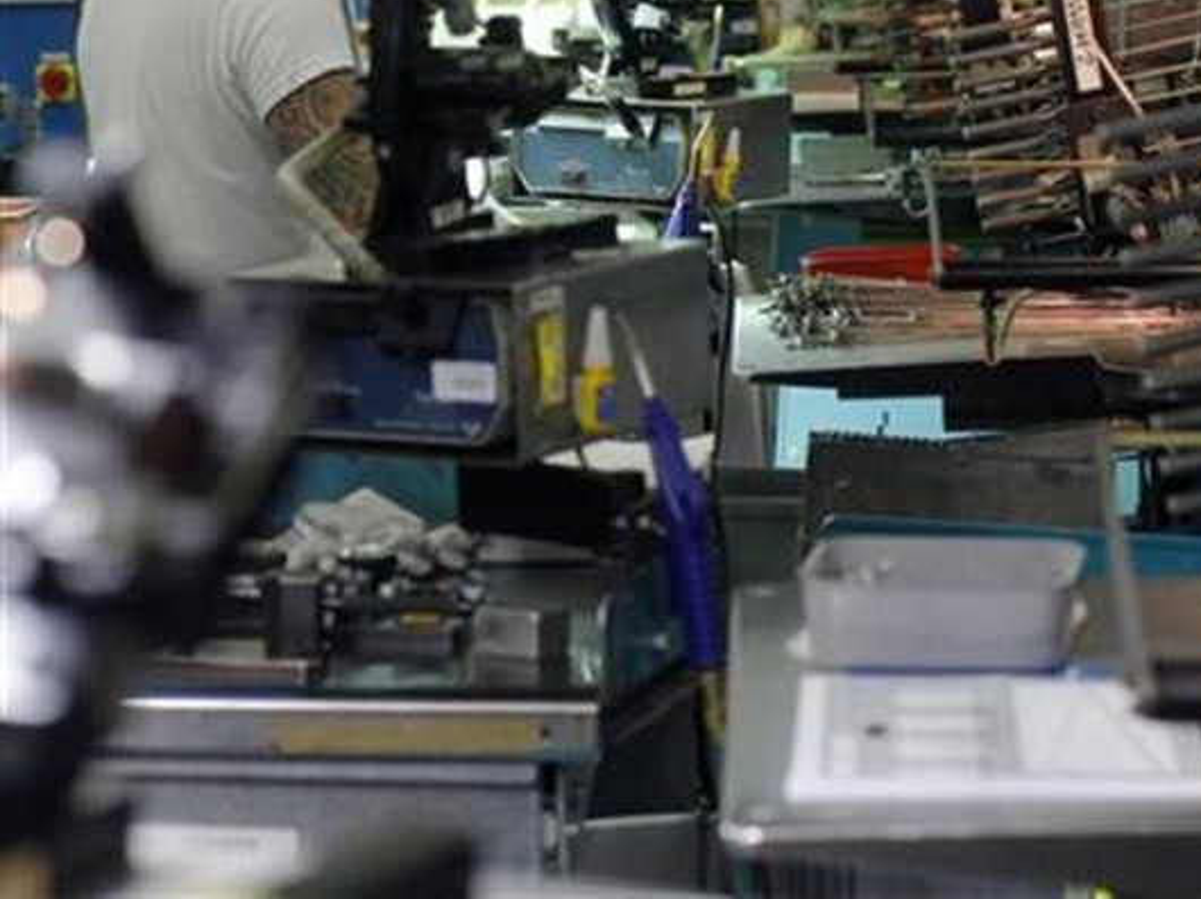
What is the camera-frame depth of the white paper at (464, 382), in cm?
417.5
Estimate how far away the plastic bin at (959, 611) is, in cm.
384.1
